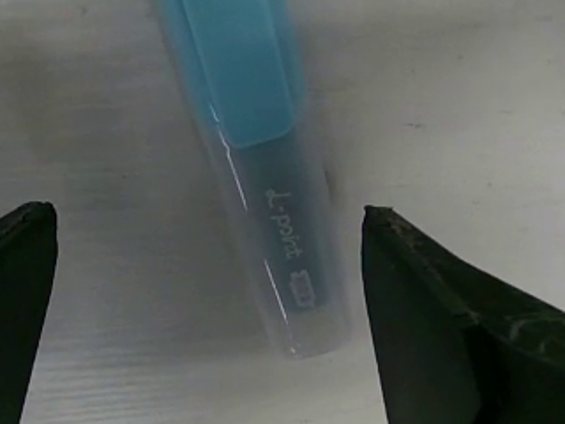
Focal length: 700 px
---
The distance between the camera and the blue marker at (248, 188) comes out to 15 centimetres.
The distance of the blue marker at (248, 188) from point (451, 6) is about 6 centimetres.
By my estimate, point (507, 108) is 17 centimetres from the camera.
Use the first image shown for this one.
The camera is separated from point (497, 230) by 19 centimetres.
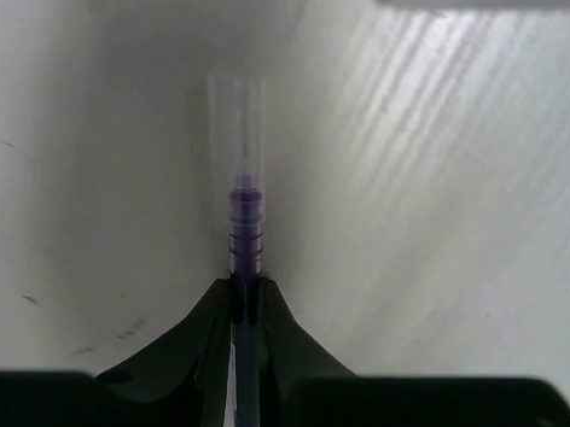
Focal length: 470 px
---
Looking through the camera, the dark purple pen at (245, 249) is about 14 centimetres away.
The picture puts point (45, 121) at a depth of 14 centimetres.
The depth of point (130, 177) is 14 centimetres.
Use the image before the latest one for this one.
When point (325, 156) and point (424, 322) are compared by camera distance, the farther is point (325, 156).
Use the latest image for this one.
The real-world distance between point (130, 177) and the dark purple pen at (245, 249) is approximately 4 centimetres.
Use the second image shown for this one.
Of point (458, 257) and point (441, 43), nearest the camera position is point (441, 43).
